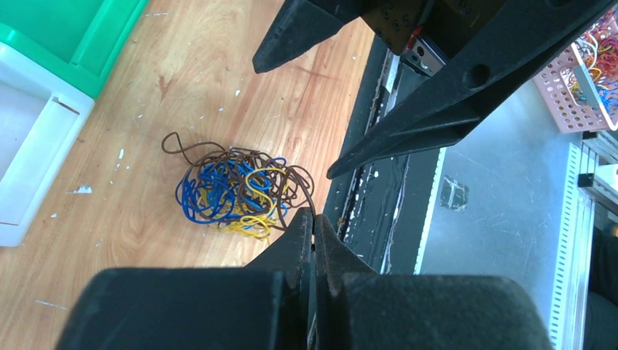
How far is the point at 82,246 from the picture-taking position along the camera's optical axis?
262mm

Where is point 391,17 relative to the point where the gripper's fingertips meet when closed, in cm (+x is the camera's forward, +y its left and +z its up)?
(2.7, -4.4, 10.9)

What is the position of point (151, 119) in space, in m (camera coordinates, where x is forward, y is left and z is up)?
(0.292, 0.152, 0.054)

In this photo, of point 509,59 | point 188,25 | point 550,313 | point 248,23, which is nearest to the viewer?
point 509,59

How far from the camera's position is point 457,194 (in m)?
0.471

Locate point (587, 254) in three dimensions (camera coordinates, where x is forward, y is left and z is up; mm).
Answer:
(637, -558, -155)

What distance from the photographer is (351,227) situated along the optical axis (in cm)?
38.6

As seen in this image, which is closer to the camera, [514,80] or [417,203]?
[514,80]

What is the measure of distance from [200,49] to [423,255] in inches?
14.70

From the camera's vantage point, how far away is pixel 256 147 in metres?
0.336

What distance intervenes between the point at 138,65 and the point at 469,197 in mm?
467

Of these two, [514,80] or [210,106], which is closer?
[514,80]

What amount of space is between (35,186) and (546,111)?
2.514 ft

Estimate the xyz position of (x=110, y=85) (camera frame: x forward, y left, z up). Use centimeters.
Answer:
(27.9, 18.3, 8.3)

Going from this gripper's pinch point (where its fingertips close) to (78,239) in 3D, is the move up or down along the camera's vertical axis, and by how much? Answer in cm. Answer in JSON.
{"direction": "down", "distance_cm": 3.3}

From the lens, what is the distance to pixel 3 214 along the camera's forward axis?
20.9 cm

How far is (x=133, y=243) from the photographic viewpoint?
0.914ft

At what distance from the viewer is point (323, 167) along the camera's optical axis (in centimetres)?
37.4

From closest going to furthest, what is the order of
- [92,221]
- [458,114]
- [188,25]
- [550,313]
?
[458,114] → [92,221] → [188,25] → [550,313]

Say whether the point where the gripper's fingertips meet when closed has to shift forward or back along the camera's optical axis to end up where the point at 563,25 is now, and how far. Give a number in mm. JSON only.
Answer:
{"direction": "back", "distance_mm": 55}

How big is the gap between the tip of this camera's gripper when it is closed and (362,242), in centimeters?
25.7

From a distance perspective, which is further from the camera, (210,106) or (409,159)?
(409,159)

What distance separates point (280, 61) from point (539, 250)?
60.2 cm

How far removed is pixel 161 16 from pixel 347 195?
0.274m

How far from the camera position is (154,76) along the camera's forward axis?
0.971 ft

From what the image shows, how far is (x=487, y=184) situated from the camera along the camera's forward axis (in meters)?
0.506
